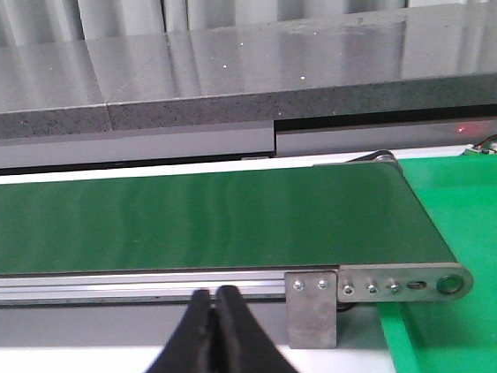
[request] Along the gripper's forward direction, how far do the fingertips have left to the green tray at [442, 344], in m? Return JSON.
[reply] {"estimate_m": 0.153}
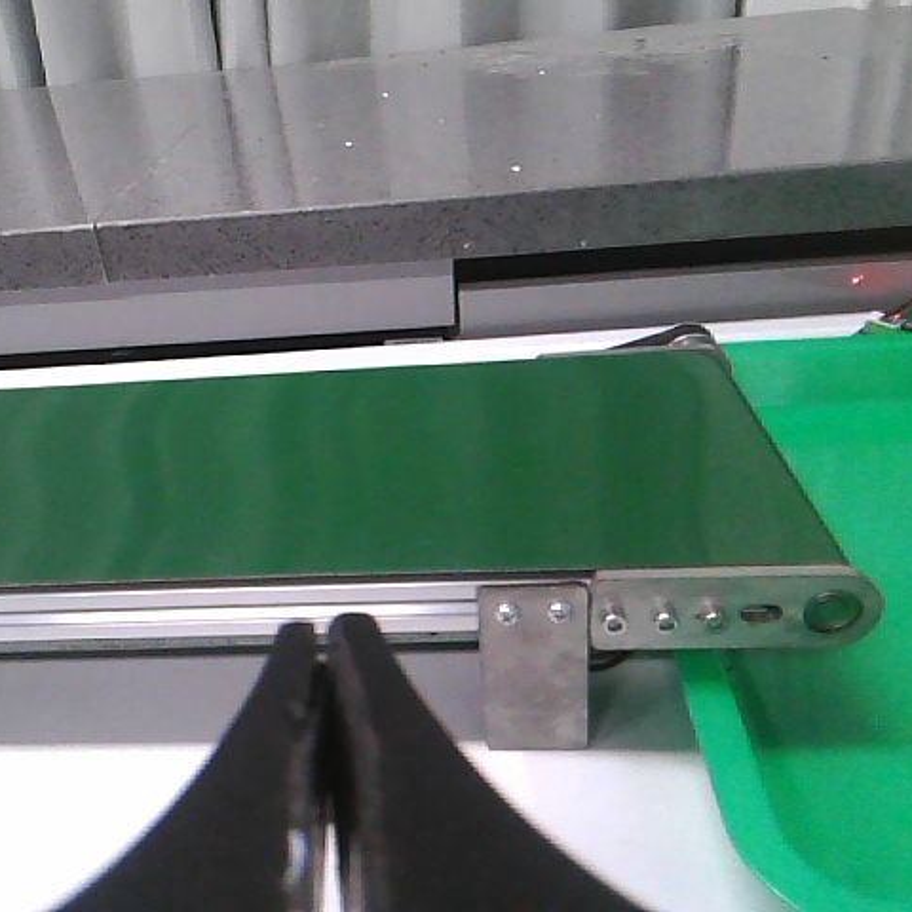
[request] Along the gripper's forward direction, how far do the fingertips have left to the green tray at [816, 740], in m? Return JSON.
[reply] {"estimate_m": 0.153}
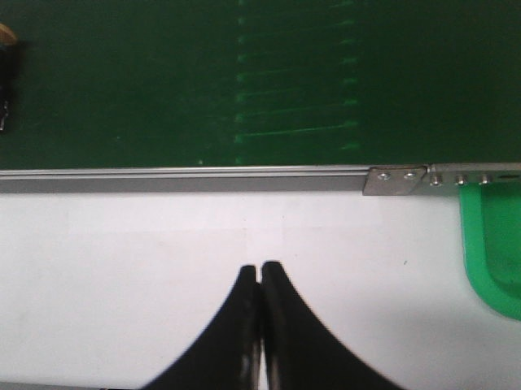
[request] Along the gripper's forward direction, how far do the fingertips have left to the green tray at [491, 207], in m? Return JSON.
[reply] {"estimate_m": 0.175}
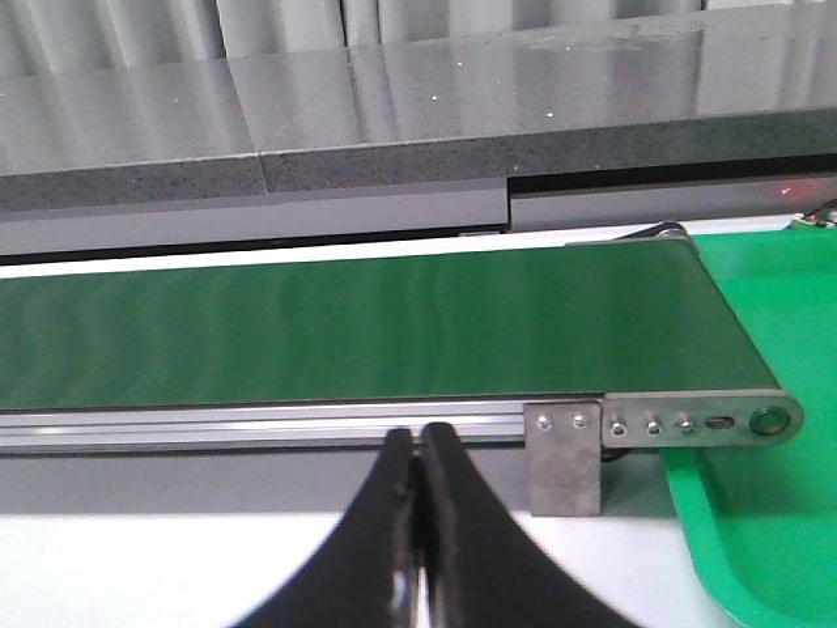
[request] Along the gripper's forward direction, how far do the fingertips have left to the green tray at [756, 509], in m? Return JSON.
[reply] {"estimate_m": 0.152}
